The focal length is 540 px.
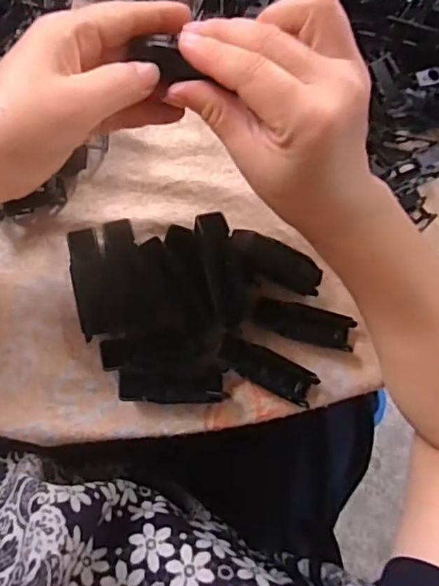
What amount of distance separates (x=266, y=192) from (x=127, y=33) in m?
0.105

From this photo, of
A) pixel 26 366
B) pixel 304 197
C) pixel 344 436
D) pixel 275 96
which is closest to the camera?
pixel 275 96

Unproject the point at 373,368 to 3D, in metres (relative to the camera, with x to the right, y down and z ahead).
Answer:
(0.095, 0.047, 0.377)

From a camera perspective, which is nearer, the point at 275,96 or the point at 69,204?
the point at 275,96

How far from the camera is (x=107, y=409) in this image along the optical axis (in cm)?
32.7

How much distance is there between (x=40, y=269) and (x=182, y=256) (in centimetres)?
8.9

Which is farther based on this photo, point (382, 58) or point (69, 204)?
point (382, 58)

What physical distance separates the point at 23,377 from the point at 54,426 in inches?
1.37

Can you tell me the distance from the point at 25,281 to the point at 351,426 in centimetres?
31.6

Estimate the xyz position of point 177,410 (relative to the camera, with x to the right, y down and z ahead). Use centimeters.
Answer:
(-3.0, 7.2, 34.0)

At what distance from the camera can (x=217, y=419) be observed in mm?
347

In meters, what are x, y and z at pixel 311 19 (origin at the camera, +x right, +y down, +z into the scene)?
(0.039, -0.123, 0.244)

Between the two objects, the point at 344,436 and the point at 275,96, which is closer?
the point at 275,96

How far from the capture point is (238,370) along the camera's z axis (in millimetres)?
348

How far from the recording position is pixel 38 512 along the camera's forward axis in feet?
0.877

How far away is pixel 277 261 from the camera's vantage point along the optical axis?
354 millimetres

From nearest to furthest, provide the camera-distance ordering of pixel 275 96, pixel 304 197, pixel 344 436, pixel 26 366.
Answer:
pixel 275 96 < pixel 304 197 < pixel 26 366 < pixel 344 436

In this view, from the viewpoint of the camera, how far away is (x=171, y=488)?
455mm

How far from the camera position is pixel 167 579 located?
0.297 metres

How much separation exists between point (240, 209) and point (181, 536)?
201mm

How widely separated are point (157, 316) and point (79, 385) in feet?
0.205

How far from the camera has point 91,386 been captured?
32.2cm

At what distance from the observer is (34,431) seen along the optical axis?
1.031 ft
